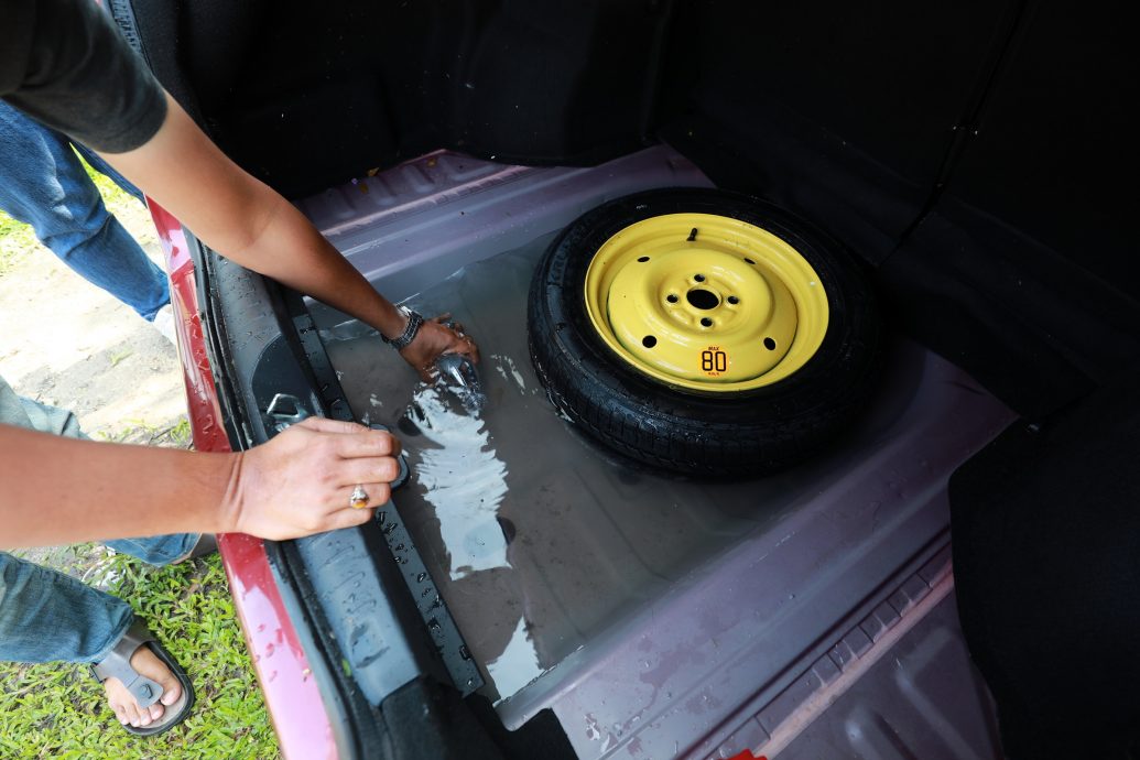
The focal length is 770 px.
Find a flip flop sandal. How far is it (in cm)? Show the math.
Location: (143, 683)
Endpoints: (119, 639), (175, 724)
Span in the image = sqrt((175 - 119)^2 + (724 - 639)^2) = 102 px
True span ≈ 18.5 cm
Depth = focal length * true span / span in the image = 770 * 18.5 / 102 = 139.7 cm
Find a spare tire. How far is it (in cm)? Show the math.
Location: (703, 332)
Endpoints: (531, 297), (877, 366)
Span in the image = sqrt((877 - 531)^2 + (366 - 297)^2) = 353 px
True span ≈ 59.5 cm
Depth = focal length * true span / span in the image = 770 * 59.5 / 353 = 129.8 cm
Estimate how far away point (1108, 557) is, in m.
0.90
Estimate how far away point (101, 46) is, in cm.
80.1
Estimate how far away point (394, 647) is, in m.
0.84
